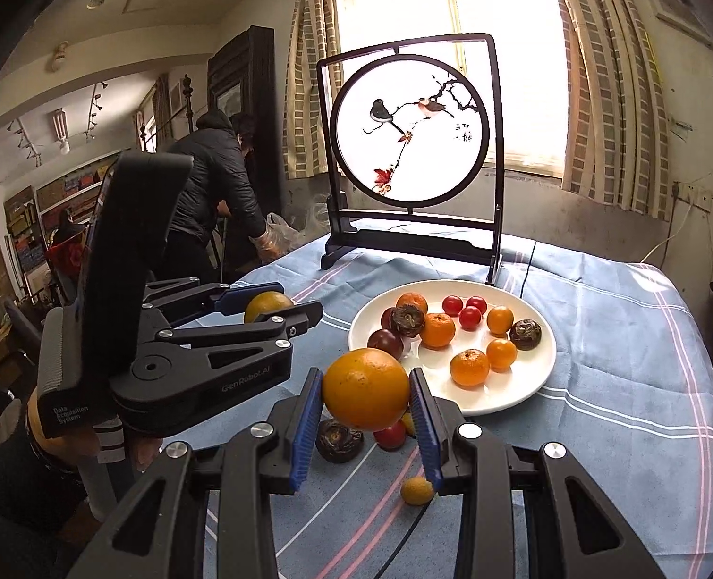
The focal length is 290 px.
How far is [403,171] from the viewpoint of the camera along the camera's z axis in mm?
507

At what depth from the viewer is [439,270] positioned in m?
0.55

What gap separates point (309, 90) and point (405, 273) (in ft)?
3.68

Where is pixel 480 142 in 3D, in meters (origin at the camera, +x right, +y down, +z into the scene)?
(0.209, -0.253, 0.418)

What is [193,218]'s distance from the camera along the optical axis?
928 mm

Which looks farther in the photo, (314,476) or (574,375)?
(574,375)

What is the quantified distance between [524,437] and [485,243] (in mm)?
498

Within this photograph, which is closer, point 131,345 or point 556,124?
point 131,345

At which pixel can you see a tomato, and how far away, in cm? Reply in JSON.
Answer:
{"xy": [390, 437], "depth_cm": 23.4}

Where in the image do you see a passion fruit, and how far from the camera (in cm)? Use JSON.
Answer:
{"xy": [339, 441], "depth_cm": 23.4}

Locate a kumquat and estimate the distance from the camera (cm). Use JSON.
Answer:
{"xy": [417, 491], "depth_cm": 18.3}

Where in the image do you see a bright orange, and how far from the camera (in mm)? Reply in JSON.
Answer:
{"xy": [366, 390], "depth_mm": 102}

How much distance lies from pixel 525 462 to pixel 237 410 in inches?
12.27

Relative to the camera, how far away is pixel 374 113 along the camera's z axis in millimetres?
471

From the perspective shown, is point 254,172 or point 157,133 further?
point 157,133

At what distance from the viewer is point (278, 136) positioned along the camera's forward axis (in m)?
1.53

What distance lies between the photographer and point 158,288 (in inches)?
6.29

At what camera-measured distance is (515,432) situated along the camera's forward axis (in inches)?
8.93

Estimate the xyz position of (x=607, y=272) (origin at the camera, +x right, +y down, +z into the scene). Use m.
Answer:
(0.546, -0.044, 0.459)

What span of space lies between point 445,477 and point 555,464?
3.0 centimetres

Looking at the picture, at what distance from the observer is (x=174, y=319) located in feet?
0.51
